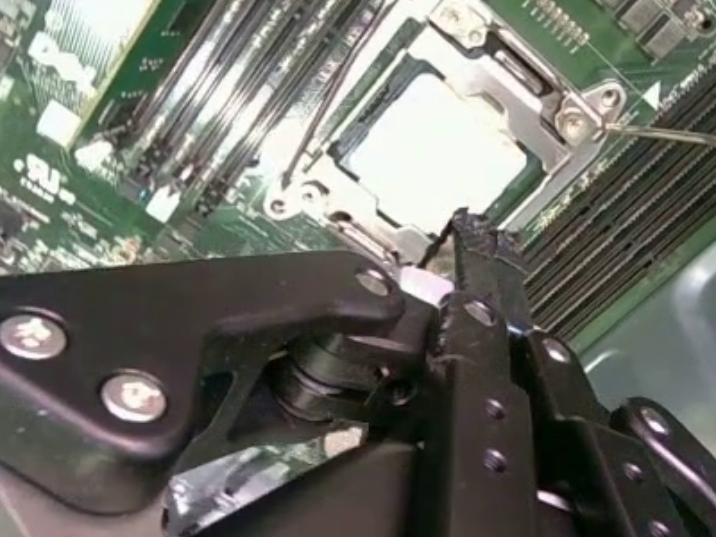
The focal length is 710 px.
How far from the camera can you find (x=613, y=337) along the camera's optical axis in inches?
9.67

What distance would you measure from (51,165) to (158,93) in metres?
0.05

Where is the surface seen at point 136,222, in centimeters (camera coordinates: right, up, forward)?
(-7.3, 1.5, 24.5)

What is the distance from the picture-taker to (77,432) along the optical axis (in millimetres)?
65

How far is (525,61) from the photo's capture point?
203 millimetres

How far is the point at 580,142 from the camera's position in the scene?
8.42 inches

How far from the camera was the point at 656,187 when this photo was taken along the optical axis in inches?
8.60

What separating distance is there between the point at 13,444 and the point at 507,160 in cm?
17.3

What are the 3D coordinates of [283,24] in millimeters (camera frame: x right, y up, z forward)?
(-20, 69, 206)

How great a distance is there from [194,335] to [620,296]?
0.19m

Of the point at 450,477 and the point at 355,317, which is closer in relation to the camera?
the point at 450,477

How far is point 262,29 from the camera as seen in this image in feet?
0.68

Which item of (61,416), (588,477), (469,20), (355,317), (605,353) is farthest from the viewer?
(605,353)

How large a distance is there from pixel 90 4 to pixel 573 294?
0.571 feet

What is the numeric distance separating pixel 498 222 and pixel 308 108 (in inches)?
2.74

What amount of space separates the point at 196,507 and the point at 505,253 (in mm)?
230

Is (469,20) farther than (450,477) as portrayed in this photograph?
Yes

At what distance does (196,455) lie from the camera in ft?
0.31

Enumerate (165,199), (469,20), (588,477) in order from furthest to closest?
(165,199)
(469,20)
(588,477)

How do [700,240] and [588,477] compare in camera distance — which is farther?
[700,240]

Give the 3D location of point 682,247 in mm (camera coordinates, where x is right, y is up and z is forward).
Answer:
(109, 7, 229)

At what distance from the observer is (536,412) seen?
10.9 cm

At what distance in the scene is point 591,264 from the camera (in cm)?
23.4
